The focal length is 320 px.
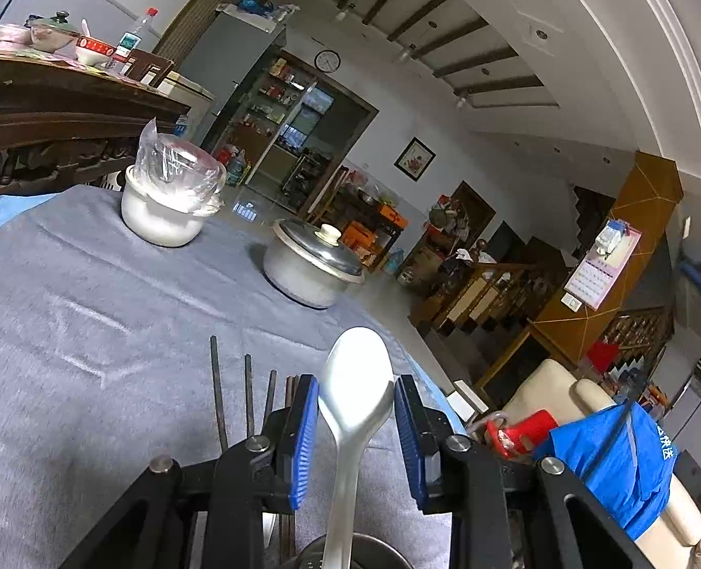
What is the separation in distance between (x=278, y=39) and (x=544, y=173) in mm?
4452

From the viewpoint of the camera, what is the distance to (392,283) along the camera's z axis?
4.635 m

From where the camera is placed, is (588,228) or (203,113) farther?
(588,228)

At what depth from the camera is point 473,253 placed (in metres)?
3.225

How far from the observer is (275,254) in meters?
0.584

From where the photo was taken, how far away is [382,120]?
14.170 ft

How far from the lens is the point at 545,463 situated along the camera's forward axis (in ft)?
0.200

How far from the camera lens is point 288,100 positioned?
4048 millimetres

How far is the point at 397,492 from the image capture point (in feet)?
1.010

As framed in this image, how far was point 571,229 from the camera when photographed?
185.78 inches

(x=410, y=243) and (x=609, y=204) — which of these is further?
(x=410, y=243)

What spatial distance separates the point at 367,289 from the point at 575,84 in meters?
2.987

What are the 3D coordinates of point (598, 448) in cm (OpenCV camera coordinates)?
(105.0, 67.3, 89.8)

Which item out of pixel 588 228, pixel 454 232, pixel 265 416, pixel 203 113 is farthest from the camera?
pixel 454 232

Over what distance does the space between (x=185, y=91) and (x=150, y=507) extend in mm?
2021

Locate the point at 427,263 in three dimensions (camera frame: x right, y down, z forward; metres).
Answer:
(1.243, -0.350, 5.050)

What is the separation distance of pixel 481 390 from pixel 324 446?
7.415 feet

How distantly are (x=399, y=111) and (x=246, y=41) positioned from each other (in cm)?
277.1

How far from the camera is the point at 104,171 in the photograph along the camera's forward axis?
1.712 ft

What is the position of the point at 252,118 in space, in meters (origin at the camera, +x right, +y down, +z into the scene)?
(-1.409, -2.417, 3.997)

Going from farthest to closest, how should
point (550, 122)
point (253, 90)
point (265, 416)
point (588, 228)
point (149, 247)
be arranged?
point (588, 228)
point (253, 90)
point (550, 122)
point (149, 247)
point (265, 416)

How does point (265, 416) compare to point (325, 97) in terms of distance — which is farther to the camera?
point (325, 97)

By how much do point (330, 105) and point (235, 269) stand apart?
4.638 meters
